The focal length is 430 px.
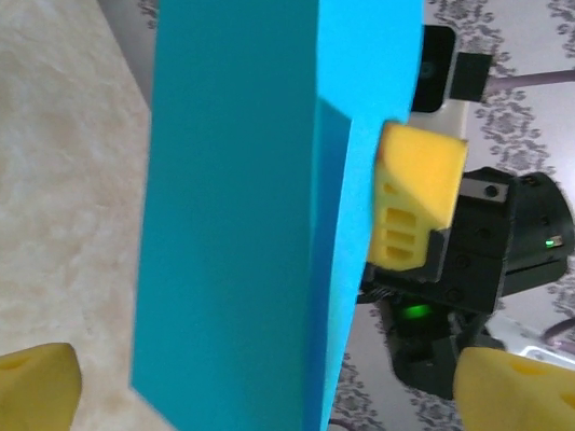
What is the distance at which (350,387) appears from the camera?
759 millimetres

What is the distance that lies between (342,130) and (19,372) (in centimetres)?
7.9

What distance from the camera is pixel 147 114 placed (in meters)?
0.639

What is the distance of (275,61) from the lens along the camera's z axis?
9.2cm

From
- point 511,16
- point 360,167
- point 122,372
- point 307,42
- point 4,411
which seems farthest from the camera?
point 511,16

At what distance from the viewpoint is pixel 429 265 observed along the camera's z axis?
0.160m

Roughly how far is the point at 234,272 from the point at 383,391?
73.6cm

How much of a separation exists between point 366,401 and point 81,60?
70.4cm

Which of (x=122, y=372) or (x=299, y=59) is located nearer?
(x=299, y=59)

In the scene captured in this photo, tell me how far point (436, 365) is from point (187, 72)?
25.3 centimetres

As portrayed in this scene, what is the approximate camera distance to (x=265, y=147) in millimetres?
95

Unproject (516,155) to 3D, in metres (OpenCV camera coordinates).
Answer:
(0.337, -0.089, 0.641)

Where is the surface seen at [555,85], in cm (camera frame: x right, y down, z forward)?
(37.6, -18.3, 61.2)

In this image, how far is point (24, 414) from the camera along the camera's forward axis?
0.237 feet

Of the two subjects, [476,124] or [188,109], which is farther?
[476,124]

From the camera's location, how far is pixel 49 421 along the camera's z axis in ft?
0.264

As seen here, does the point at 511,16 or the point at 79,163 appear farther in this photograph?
the point at 511,16

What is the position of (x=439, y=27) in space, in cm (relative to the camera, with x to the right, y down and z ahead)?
(7.1, -8.8, 20.1)

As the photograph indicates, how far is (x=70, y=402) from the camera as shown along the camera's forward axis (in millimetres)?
89

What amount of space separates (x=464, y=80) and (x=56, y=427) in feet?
0.698

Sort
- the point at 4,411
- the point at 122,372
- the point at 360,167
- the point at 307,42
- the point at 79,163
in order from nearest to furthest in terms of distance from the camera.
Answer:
1. the point at 4,411
2. the point at 307,42
3. the point at 360,167
4. the point at 122,372
5. the point at 79,163

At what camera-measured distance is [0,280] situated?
0.997 feet

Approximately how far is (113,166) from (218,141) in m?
0.445
